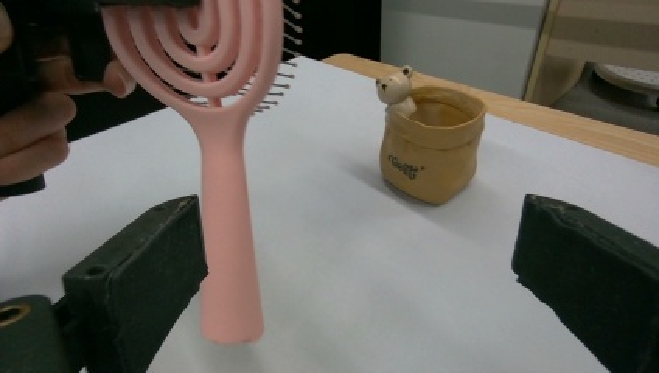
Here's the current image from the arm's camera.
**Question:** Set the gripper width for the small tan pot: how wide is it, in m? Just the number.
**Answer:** 0.074

